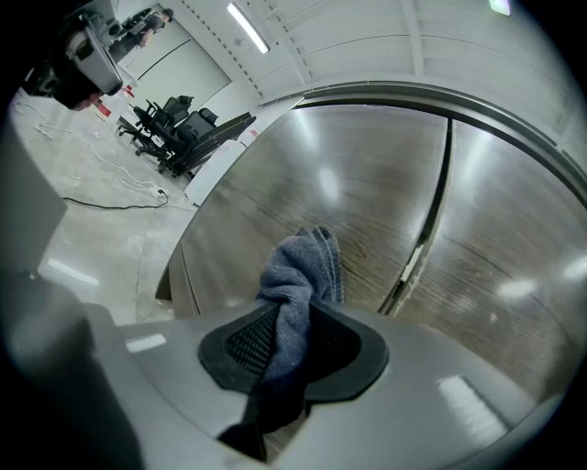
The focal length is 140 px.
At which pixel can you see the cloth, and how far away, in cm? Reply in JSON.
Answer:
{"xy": [297, 267], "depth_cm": 11.3}

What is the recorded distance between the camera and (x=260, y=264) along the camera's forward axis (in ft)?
0.494

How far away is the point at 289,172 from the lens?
7.59 inches

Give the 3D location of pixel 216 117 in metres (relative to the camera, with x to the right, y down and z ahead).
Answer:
(-1.200, -1.722, 1.530)

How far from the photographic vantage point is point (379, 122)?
0.525 ft

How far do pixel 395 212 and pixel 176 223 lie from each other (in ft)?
3.369

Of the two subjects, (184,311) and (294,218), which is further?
(184,311)

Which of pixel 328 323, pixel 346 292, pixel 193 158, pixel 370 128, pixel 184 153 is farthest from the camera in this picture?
pixel 193 158

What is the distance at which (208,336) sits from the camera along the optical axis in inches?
1.77

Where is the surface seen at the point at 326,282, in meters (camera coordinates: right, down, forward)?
(0.025, 0.042, 0.112)

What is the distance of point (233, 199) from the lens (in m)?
0.232

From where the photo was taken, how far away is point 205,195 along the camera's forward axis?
129.1 centimetres

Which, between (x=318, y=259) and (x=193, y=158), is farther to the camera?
(x=193, y=158)

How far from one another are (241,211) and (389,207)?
7.69 inches

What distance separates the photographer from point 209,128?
1.559 m

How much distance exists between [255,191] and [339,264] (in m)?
0.169

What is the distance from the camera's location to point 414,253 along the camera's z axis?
8.9cm

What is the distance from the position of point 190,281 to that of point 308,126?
0.364 metres
